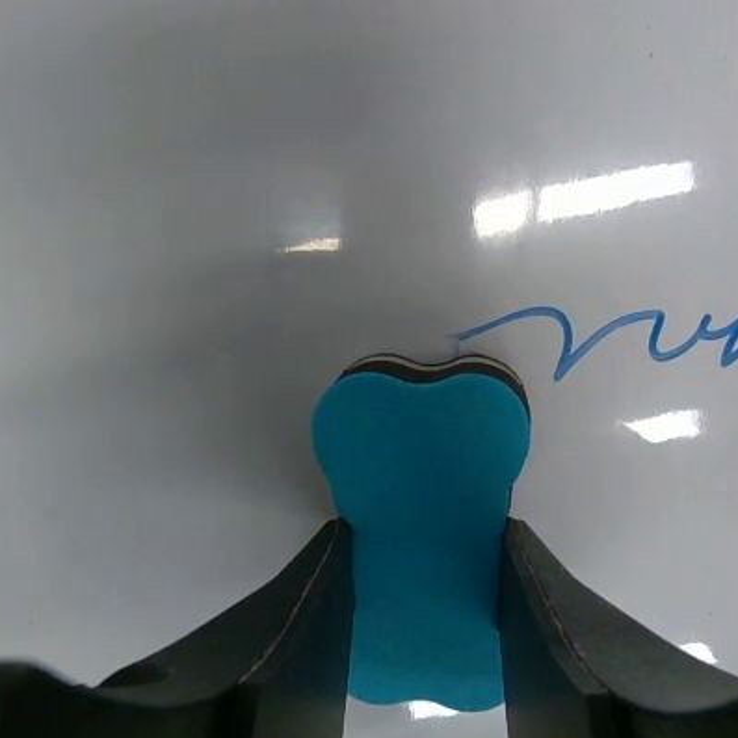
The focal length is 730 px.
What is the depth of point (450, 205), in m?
0.147
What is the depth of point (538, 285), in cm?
15.3
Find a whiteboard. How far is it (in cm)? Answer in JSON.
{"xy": [114, 224], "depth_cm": 14.3}
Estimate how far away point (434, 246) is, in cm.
14.9
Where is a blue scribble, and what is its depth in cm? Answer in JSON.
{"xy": [653, 341], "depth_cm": 15.8}
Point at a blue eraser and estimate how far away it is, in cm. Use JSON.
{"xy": [422, 447], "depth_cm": 14.1}
